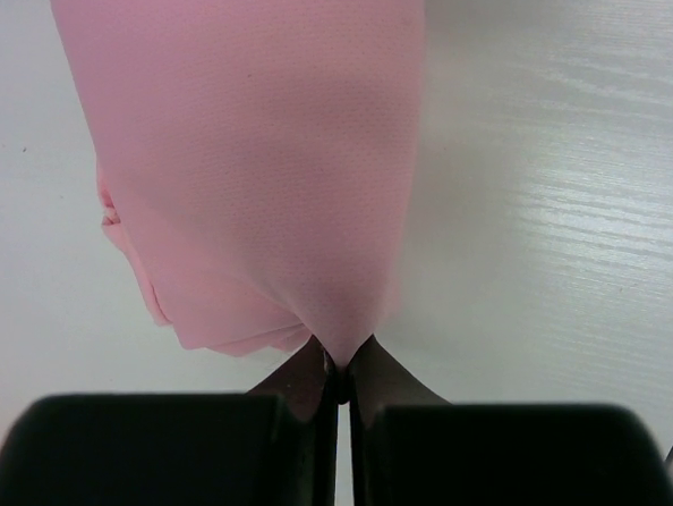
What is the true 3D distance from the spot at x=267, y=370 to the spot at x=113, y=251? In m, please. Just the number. 0.092
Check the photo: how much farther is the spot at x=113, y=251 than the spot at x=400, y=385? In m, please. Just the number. 0.128
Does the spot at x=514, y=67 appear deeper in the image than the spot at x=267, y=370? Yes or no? No
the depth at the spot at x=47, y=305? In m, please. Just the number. 0.239
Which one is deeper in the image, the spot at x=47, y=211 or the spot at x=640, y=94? spot at x=47, y=211
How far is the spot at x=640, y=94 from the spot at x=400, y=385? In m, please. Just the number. 0.114
